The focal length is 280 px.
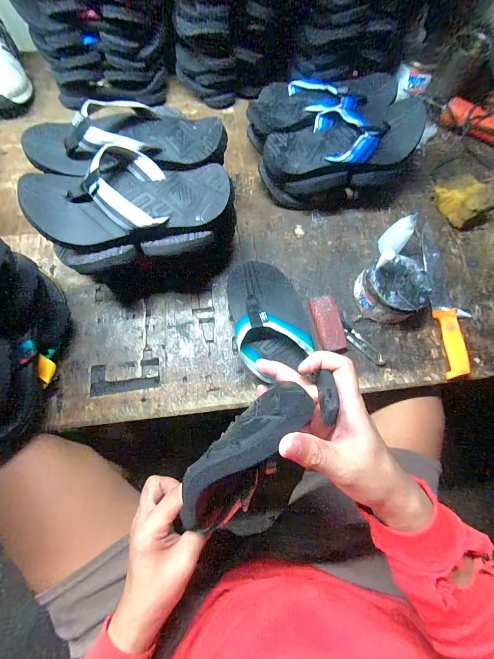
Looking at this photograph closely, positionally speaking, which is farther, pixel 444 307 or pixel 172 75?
pixel 172 75

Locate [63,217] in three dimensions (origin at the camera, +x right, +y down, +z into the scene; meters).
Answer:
(-0.246, -0.151, 0.382)

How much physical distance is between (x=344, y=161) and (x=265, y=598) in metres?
0.607

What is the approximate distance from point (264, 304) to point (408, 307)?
0.214 metres

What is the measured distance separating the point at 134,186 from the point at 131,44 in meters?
0.413

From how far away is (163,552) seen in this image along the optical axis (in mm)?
279

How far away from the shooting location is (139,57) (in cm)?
58.1

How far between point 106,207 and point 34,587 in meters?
0.473

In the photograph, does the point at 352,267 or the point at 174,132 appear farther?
the point at 352,267

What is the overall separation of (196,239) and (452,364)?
0.436 meters

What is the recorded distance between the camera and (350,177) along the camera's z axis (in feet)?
1.610

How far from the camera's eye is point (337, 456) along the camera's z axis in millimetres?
211

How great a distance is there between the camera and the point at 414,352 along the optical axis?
1.518 feet

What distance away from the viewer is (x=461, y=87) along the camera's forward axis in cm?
62.3

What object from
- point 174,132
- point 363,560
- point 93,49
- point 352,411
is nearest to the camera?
point 352,411

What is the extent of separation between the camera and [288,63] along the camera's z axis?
60.8cm

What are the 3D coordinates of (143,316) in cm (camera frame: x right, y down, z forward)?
(-17.0, -2.1, 46.6)

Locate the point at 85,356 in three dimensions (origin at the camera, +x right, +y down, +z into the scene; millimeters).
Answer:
(-245, 41, 432)

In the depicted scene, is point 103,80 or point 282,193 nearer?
point 282,193

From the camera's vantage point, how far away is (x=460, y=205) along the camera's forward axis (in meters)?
0.521

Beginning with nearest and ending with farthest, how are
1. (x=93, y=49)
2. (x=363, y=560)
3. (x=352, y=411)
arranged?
(x=352, y=411) < (x=363, y=560) < (x=93, y=49)

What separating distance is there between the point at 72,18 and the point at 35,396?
0.664m

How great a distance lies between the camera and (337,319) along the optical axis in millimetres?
458
